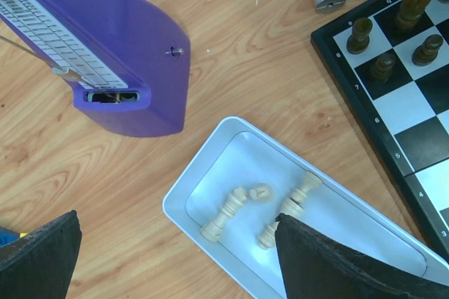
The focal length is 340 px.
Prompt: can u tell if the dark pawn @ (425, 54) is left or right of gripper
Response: right

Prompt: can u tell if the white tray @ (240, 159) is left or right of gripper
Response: right

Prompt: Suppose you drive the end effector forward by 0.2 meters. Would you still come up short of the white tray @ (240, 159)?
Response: no

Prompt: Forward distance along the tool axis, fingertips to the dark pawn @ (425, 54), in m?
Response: 0.150

